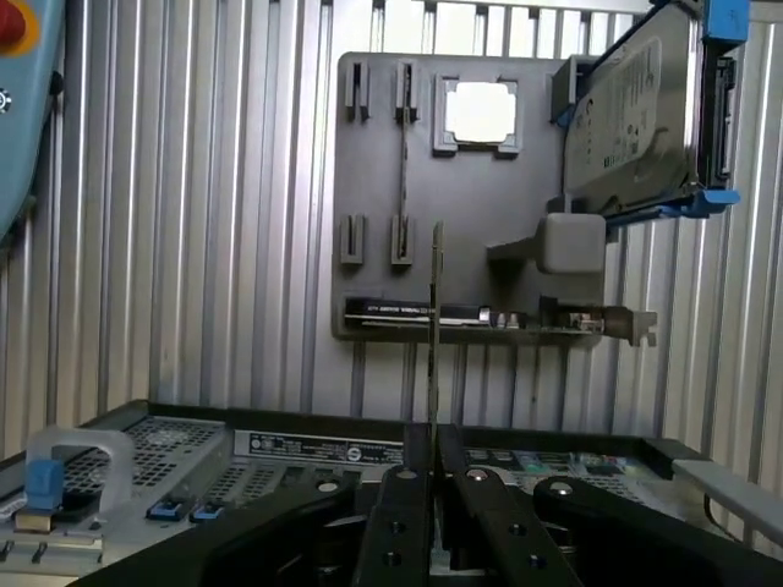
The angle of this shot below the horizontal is 88°.
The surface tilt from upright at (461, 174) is 90°.
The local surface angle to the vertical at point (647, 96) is 2°.
